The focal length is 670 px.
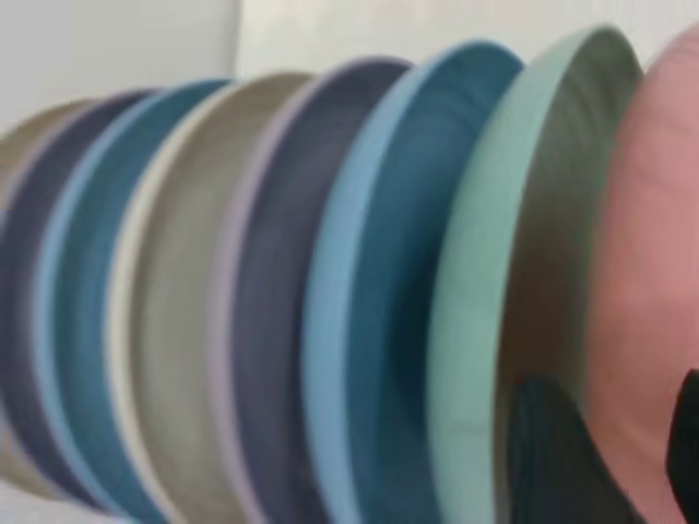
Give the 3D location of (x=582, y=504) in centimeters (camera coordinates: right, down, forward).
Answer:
(2.9, 3.0, 8.6)

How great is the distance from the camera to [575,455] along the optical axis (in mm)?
98

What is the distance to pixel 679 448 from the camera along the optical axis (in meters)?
0.104

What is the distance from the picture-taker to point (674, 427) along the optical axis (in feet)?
0.351

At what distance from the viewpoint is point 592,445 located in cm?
10.2

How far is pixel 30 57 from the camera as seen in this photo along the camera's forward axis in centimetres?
51.2

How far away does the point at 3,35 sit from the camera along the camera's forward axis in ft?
1.749

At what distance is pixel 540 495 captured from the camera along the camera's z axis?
0.088 meters

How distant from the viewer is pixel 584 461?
97 millimetres

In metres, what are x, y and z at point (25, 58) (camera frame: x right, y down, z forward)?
(-0.253, -0.162, 0.515)

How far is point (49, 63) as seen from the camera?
0.499 meters
